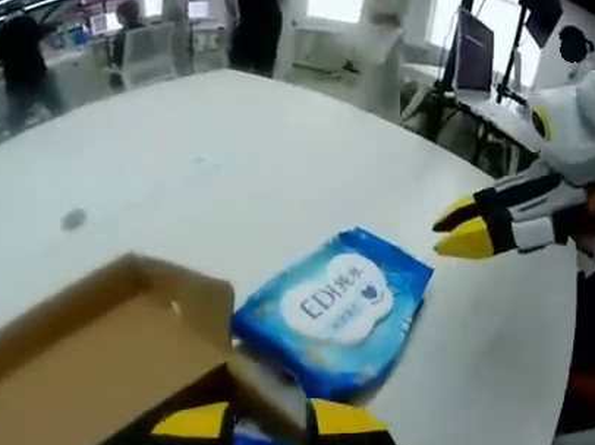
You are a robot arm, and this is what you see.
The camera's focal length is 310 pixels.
Can you tell if the point at (324,18) is closer to the camera than the point at (19,372)? Answer: No
Can you estimate how far the point at (176,337) is from the point at (438,179)? Reply in plain English. Answer: Estimated: 510 mm.
Quick one: the point at (71,268) nearer the lens than the point at (176,337)? Answer: No
Give me the range from the camera to the point at (438,179). Reply in plain English. Answer: It's 526 mm away.
Say the depth of the point at (350,132). Reply in plain English. Answer: Its depth is about 624 mm.
i need the depth for the point at (95,40)
Reply in plain English. Answer: I'd estimate 2162 mm.
